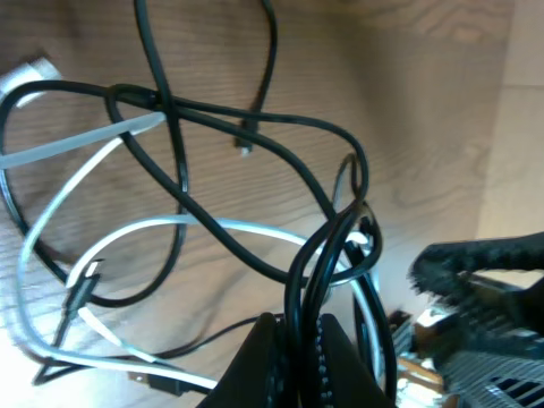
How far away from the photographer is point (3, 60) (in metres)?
0.17

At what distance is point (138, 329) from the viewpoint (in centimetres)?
24.2

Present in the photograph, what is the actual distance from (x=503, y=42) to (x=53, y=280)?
76.3 cm

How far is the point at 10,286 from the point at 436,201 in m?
0.54

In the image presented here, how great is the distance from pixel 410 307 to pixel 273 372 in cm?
57.0

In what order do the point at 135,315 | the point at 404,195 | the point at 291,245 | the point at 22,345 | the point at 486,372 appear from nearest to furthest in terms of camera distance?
the point at 486,372 → the point at 22,345 → the point at 135,315 → the point at 291,245 → the point at 404,195

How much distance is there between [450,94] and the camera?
1.680 feet

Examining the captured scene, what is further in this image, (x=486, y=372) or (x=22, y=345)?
(x=22, y=345)

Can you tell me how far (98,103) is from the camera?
195mm

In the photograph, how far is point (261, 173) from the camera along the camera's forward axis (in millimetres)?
286

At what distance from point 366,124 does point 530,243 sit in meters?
0.27

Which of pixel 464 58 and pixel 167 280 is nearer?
pixel 167 280

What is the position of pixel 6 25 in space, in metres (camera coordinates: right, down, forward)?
(-0.112, -0.076, 0.164)

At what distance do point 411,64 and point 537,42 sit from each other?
0.41 meters

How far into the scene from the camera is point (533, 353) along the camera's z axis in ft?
0.30

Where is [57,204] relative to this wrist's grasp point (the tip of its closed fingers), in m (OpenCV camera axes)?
(-0.114, -0.034, 0.098)

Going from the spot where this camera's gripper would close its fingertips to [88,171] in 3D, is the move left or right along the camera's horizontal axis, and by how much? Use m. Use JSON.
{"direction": "left", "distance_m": 0.102}

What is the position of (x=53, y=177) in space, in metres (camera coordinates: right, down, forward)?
(-0.107, -0.013, 0.189)

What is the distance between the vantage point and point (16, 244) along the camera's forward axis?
18.5 cm

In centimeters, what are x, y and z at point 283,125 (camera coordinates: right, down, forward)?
(1.0, -6.2, 29.1)

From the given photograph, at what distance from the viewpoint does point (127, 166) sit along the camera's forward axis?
0.21m

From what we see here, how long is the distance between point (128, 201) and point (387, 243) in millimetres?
346

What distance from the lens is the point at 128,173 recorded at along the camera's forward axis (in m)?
0.21

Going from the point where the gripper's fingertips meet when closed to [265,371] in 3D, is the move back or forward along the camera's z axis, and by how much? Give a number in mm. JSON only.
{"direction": "back", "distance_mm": 30}

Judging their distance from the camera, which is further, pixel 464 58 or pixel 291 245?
pixel 464 58

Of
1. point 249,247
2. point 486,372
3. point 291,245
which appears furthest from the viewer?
point 291,245

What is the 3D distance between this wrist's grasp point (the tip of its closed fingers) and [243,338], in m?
0.23
